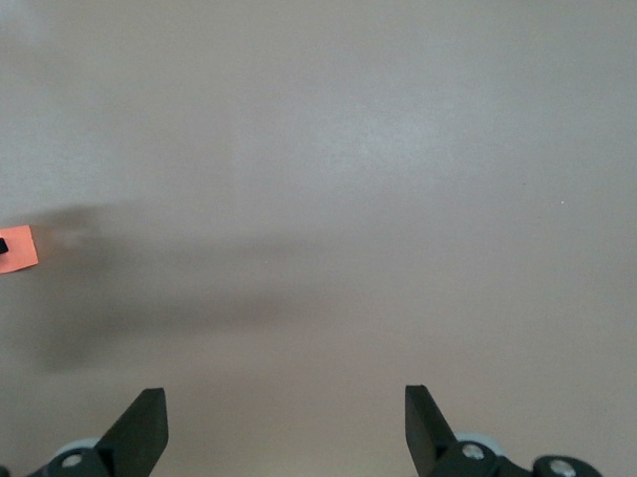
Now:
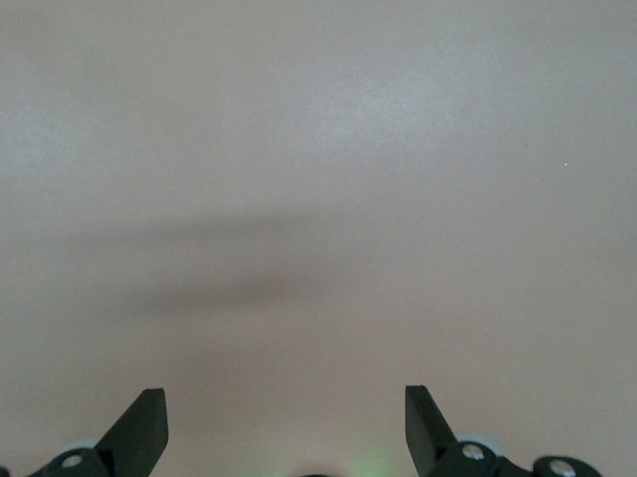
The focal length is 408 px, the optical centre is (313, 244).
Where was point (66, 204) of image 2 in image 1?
[77, 233]
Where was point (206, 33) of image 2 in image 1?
[219, 73]
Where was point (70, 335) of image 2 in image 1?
[73, 363]
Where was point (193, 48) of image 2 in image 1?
[206, 87]
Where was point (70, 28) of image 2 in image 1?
[91, 67]
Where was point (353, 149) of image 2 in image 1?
[357, 184]
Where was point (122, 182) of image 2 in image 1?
[132, 212]
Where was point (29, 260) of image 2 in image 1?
[37, 287]
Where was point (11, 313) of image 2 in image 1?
[15, 340]
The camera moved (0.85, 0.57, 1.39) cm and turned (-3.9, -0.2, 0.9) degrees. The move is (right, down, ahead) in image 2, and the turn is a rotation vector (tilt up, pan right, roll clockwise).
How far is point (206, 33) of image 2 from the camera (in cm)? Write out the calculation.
In image 1: (219, 73)
Lens distortion: small
Without the rotation = (219, 73) rotated by (3.9, 0.2, -0.9) degrees = (215, 41)
Shift in x = 215 - 206 = 9 px, too small to triangulate
Depth by eye: about 57.1 cm
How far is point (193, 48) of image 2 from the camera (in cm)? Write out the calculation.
In image 1: (206, 87)
Lens distortion: small
Without the rotation = (206, 87) rotated by (3.9, 0.2, -0.9) degrees = (202, 56)
Shift in x = 202 - 193 = 9 px, too small to triangulate
Depth by eye: about 57.6 cm
